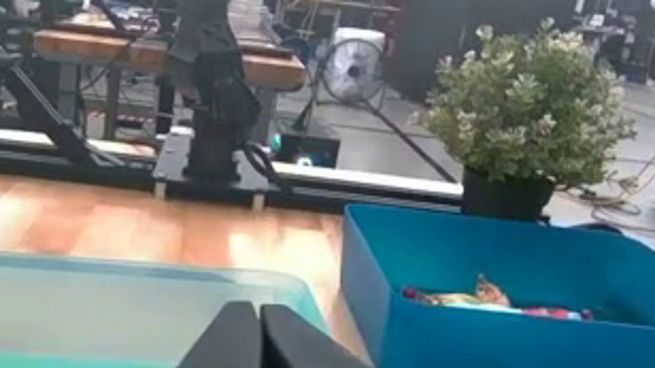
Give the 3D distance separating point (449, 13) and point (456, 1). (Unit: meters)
0.071
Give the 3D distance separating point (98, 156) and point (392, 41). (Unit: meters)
3.398
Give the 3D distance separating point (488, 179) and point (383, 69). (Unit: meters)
3.375
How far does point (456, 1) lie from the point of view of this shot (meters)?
3.963
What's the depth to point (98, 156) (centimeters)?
74.7
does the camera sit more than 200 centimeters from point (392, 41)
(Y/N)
Y
